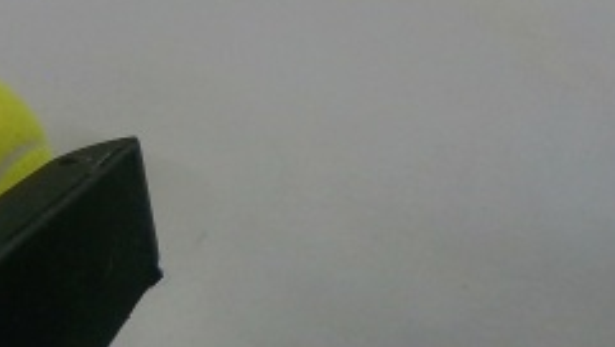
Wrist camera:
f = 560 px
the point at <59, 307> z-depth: 71 millimetres
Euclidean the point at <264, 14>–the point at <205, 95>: 67 millimetres
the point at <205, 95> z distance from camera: 229 millimetres
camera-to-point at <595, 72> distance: 211 millimetres
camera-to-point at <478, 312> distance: 143 millimetres
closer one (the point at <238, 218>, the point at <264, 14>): the point at <238, 218>
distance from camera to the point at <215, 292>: 160 millimetres
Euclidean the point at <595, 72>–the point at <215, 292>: 169 millimetres
